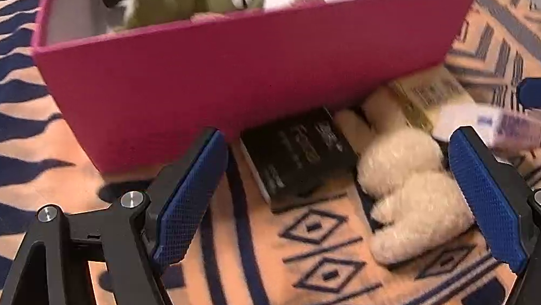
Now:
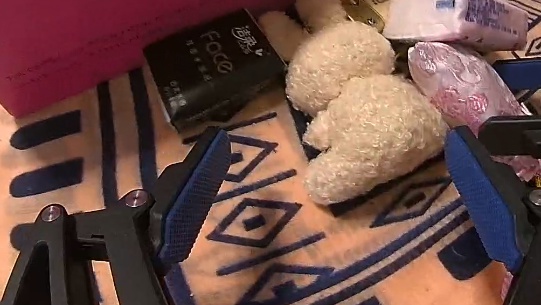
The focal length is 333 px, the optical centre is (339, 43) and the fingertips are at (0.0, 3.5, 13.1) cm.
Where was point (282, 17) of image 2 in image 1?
[352, 116]
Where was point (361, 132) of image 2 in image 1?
[420, 213]
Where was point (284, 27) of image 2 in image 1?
[355, 124]
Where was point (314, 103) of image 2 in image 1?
[381, 189]
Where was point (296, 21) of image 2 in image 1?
[364, 120]
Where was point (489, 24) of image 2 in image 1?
[513, 135]
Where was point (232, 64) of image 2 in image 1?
[319, 155]
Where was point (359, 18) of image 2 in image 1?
[415, 123]
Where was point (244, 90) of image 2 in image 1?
[323, 173]
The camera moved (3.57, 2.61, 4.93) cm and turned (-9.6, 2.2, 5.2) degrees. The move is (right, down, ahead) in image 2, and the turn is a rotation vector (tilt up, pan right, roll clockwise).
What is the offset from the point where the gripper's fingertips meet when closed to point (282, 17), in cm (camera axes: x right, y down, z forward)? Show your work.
Same point in image 1: (352, 116)
Lens distortion: small
Corrected for the turn = (352, 116) rotated by (9.6, -2.2, -5.2) degrees = (343, 58)
Parallax in x = 343 - 282 = 61 px
Pixels from centre = 343 - 339 = 4 px
Depth = (focal length × move right - pixels from centre × move ahead) / parallax = (333 × 3.57 - 4 × 4.93) / 61 = (1188.81 - 19.72) / 61 = 1169.09 / 61 = 19.2 cm
Right of the camera = (x - centre x) × depth / focal length = (282 - 339) × 19.2 / 333 = -3.3 cm
Down from the camera = (y - centre y) × depth / focal length = (17 - 43) × 19.2 / 333 = -1.5 cm
From the fingertips = (right, down, depth) - fingertips = (-3.3, -1.5, 19.2) - (0.0, 3.5, 13.1) = (-3.3, -5.0, 6.1) cm
Between the fingers? no
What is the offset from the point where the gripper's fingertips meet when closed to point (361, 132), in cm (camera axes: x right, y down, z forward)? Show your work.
Same point in image 1: (420, 213)
Lens distortion: too large to triangulate
Depth by eye ≈ 12.6 cm
Right of the camera = (x - centre x) × depth / focal length = (361 - 339) × 12.6 / 333 = 0.8 cm
Down from the camera = (y - centre y) × depth / focal length = (132 - 43) × 12.6 / 333 = 3.4 cm
From the fingertips = (right, down, depth) - fingertips = (0.8, 3.4, 12.6) - (0.0, 3.5, 13.1) = (0.8, -0.1, -0.5) cm
Between the fingers? yes
